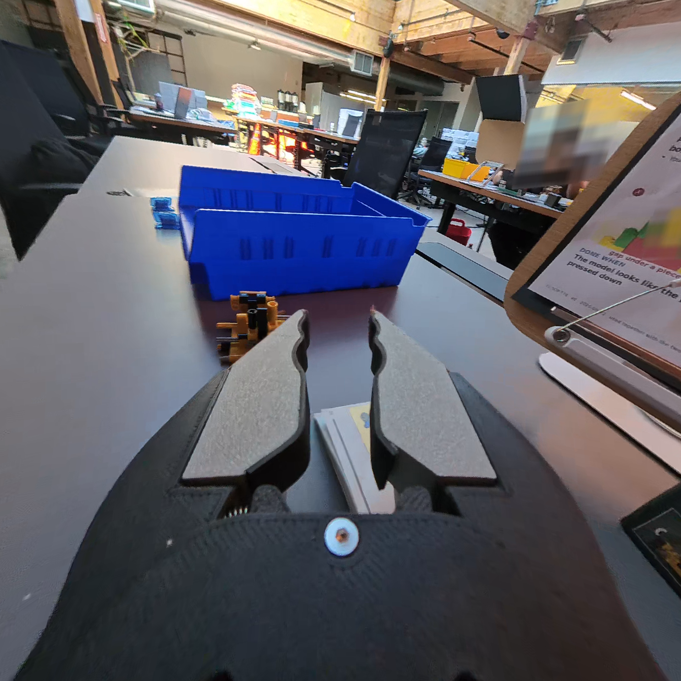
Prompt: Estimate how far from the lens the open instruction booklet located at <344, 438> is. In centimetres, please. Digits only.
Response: 18.9

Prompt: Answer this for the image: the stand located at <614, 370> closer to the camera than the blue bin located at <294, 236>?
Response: Yes

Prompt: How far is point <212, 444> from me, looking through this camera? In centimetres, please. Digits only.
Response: 7.0

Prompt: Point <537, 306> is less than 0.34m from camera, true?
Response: Yes

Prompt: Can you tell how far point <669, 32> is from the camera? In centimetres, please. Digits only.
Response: 446.1

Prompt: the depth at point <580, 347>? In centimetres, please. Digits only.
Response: 22.3

